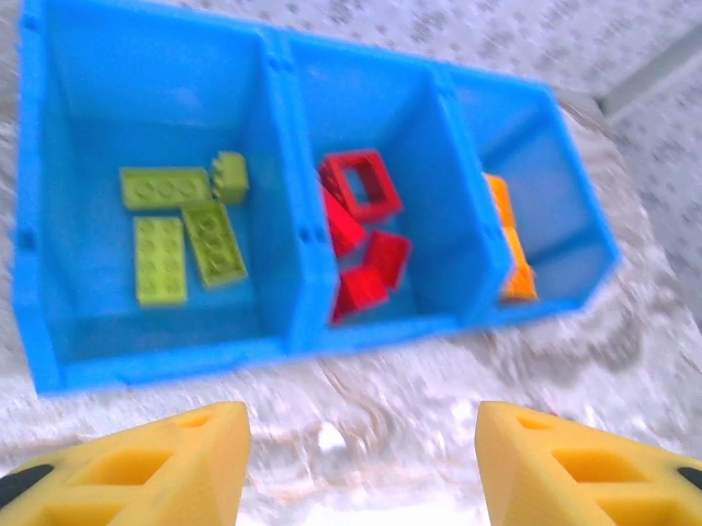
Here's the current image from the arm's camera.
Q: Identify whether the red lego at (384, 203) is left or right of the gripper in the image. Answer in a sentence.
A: Compared with the jaws, the red lego at (384, 203) is off to the right.
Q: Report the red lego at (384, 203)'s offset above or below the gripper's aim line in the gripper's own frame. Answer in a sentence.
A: In the gripper's frame, the vertical correction needed to align with the red lego at (384, 203) is 52 mm down.
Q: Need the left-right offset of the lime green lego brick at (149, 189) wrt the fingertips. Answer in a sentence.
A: To be in line with the lime green lego brick at (149, 189), the fingertips should slide 167 mm to the left.
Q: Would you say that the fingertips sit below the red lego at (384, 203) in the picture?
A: Yes.
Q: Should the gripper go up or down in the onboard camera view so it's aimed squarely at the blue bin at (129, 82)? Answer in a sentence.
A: In the camera picture, the vertical way to aim at the blue bin at (129, 82) is up.
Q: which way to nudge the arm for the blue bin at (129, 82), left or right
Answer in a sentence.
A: To reach the blue bin at (129, 82), the hand has to go left.
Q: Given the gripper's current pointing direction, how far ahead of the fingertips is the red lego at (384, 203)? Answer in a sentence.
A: For the fingertips to be even with the red lego at (384, 203), the arm must advance 321 mm.
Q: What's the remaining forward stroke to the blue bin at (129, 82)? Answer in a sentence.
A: The gripper's remaining advance to be level with the blue bin at (129, 82) is 279 mm.
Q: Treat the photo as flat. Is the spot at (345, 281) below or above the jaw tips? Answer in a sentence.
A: The spot at (345, 281) appears above the jaw tips in the photo.
